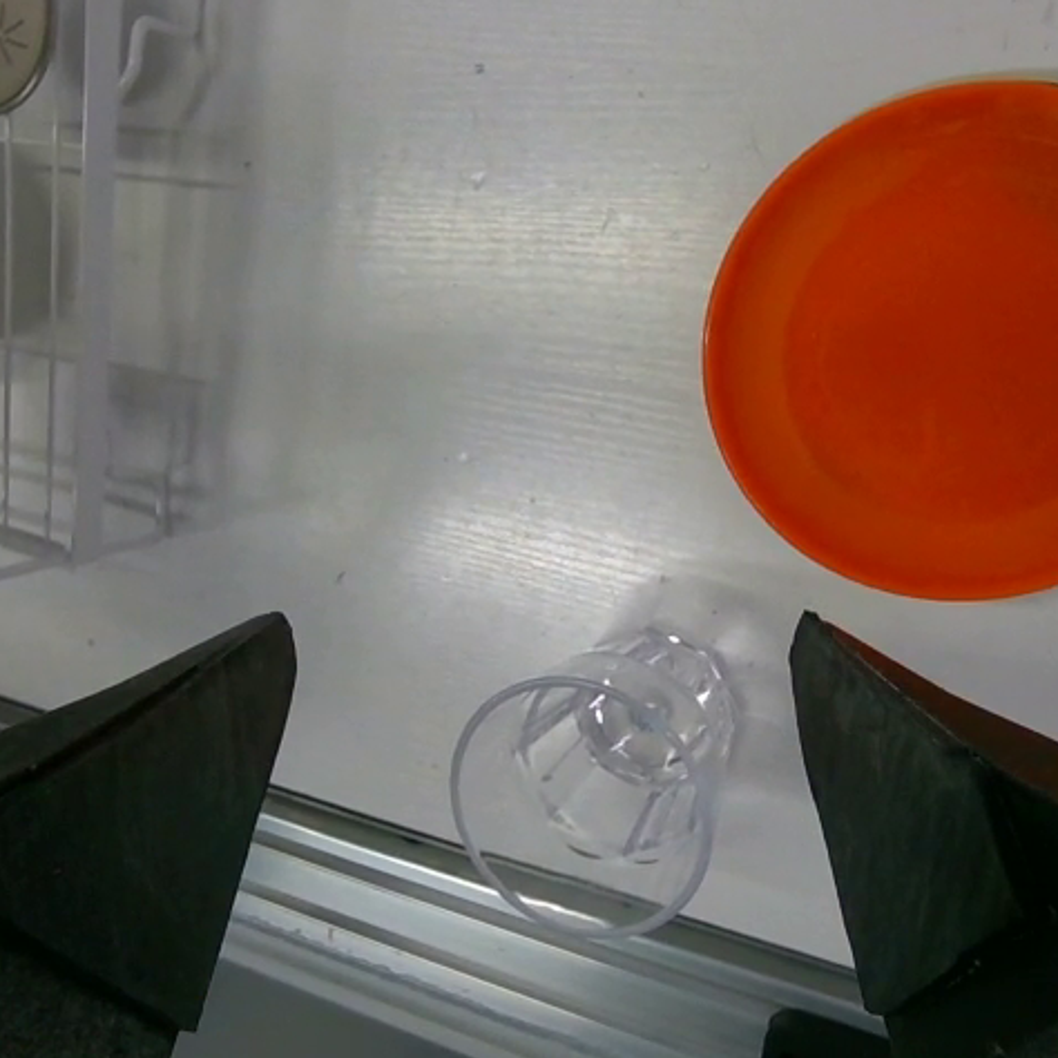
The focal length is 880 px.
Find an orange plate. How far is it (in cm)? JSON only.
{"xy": [980, 335], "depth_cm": 27.4}
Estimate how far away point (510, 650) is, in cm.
36.4
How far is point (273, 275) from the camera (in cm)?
37.5
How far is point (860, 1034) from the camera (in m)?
0.33
